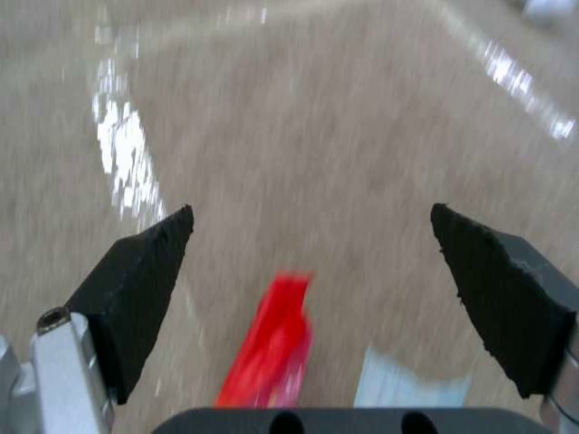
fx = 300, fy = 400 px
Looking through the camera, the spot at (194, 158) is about 29.2 cm away.
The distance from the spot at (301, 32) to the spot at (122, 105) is 23.4 cm.
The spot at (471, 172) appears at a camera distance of 32.8 cm.
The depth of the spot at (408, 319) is 24.9 cm.
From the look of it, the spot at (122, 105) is 31.1 cm from the camera.
